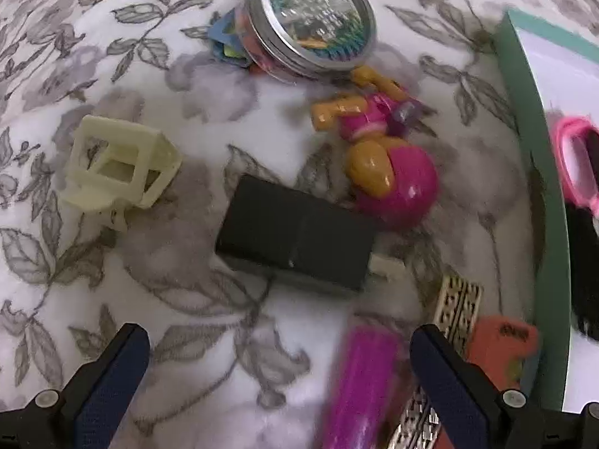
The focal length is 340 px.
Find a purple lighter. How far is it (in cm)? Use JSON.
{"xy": [361, 395], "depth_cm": 12.0}
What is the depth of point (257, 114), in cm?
17.1
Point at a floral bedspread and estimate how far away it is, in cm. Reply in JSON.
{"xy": [1, 304], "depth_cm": 15.4}
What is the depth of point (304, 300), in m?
0.144
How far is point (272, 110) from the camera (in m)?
0.171
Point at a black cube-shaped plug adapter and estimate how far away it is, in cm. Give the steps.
Location: (286, 233)
Endpoints: (225, 216), (368, 261)
Span in pixels = sqrt((368 - 225)^2 + (261 - 216)^2) = 150 px
Real span ≈ 5.0 cm
Depth = focal length * real span / span in pixels = 340 * 5.0 / 150 = 11.3 cm
